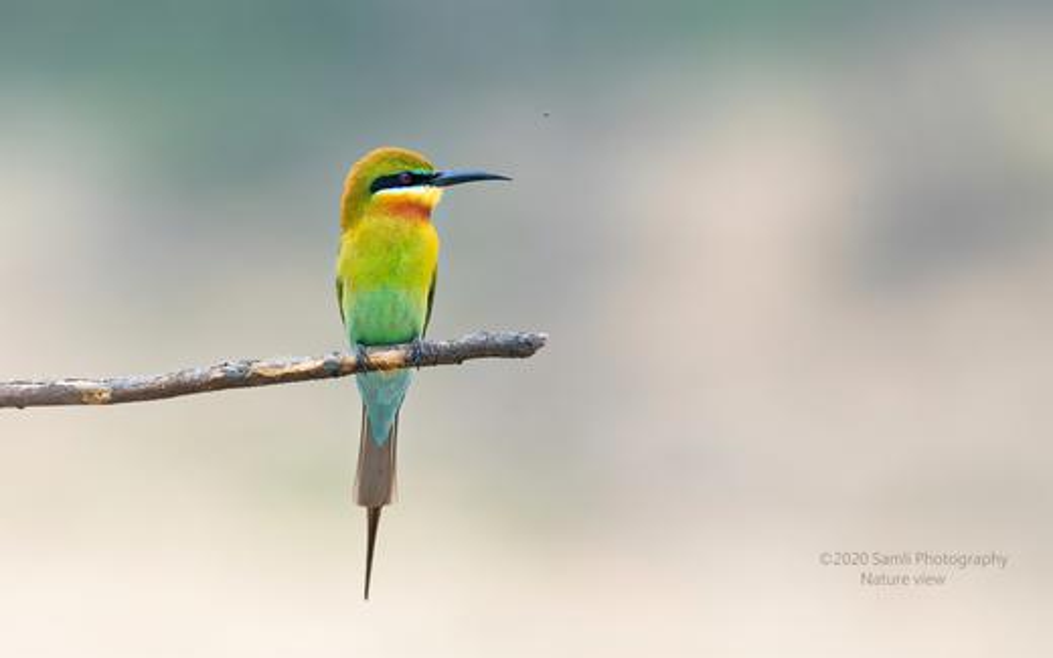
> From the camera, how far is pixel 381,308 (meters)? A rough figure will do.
Depth: 1.12 meters.
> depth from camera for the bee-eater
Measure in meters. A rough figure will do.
I'd estimate 1.12 meters.
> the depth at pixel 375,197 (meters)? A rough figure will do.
Approximately 1.07 meters.
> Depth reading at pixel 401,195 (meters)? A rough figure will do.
Its depth is about 1.06 meters.
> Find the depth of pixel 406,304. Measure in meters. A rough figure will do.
That's 1.12 meters.
